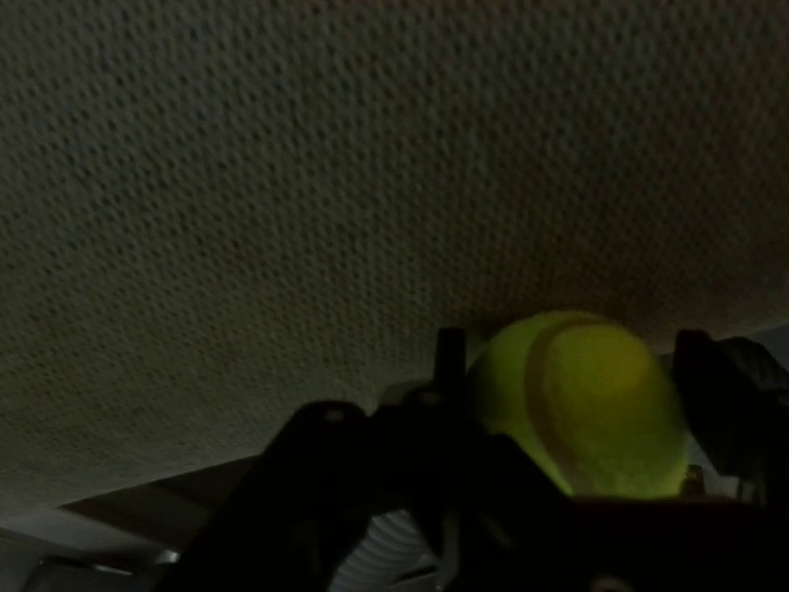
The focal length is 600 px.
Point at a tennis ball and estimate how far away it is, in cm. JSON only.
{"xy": [593, 403], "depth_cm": 14.2}
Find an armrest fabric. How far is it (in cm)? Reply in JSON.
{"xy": [387, 206], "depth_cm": 13.8}
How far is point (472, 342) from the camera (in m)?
0.18
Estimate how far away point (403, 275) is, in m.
0.15
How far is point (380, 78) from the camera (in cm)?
12.1
